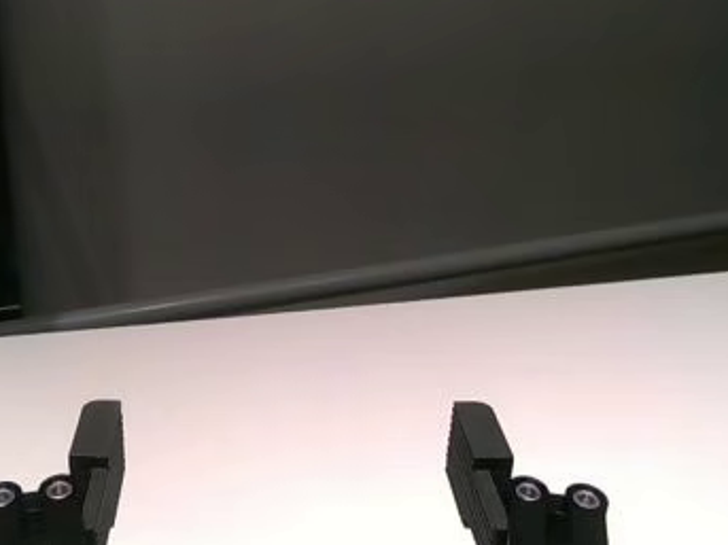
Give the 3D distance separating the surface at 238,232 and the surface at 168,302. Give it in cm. ~22.9 cm
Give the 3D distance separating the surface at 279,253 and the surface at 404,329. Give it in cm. ~52.1 cm
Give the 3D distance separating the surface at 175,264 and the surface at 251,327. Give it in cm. ~48.9 cm
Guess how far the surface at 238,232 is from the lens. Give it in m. ~0.922 m
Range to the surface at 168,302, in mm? ~706 mm
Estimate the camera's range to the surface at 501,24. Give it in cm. ~94.4 cm
